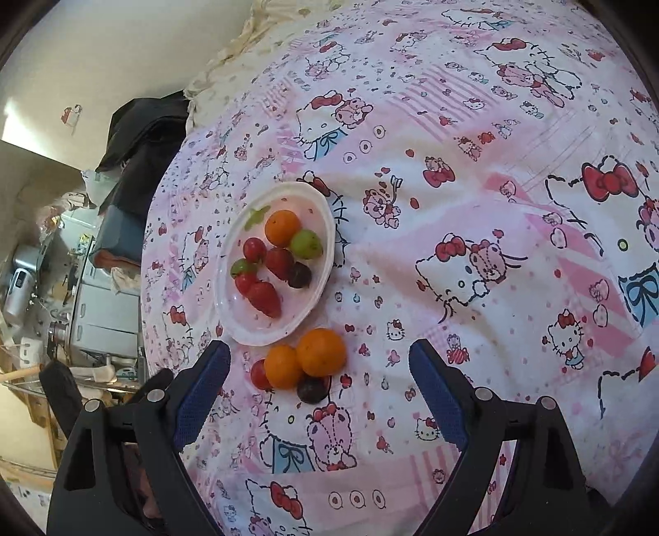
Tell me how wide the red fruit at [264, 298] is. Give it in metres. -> It measures about 0.039 m.
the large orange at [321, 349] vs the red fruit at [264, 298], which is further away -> That would be the red fruit.
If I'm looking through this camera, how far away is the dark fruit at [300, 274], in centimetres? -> Somewhere near 25.7 cm.
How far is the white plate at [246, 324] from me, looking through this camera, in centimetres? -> 29.3 cm.
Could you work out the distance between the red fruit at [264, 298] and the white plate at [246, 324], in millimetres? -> That's roughly 51 mm.
